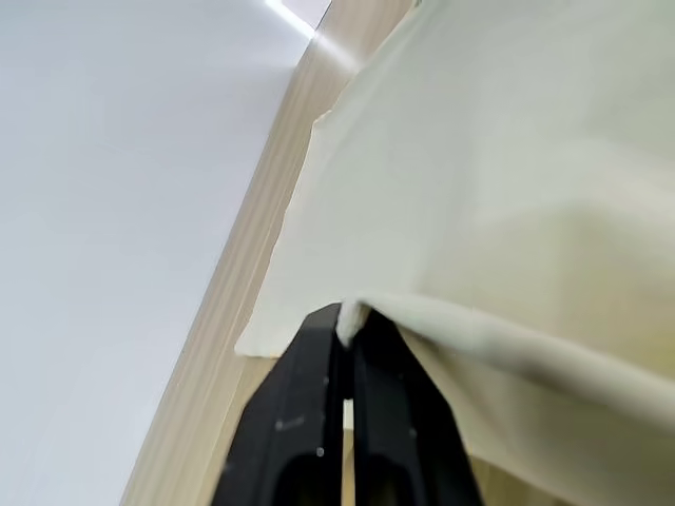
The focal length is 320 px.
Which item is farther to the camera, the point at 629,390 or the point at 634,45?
the point at 634,45

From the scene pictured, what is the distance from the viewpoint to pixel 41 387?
48.1 centimetres

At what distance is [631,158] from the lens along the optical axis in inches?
4.45

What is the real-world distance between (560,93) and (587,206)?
0.064m

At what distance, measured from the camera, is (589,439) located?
0.271ft

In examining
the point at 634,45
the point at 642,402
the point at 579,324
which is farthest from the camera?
the point at 634,45

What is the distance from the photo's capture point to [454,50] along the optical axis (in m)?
0.215

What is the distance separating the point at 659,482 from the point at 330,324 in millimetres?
91

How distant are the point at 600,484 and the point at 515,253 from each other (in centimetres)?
7.8

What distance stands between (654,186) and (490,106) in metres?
0.095

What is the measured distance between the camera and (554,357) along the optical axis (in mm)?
81

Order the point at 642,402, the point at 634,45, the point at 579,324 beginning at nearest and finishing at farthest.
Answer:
1. the point at 642,402
2. the point at 579,324
3. the point at 634,45

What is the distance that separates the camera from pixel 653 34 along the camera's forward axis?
119 mm

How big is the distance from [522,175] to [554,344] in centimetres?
9.0

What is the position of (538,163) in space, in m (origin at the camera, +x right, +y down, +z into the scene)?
(0.085, -0.047, 0.138)

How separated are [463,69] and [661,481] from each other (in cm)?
21.8

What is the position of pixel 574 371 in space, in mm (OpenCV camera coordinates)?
(57, 25, 79)

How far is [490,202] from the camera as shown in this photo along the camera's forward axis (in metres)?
0.148

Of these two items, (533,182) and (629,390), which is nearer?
(629,390)

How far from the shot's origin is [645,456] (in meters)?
0.074

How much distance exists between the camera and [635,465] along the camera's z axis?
0.251ft

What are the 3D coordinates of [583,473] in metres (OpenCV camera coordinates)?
(0.066, 0.055, 0.087)

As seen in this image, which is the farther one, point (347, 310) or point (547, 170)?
point (547, 170)
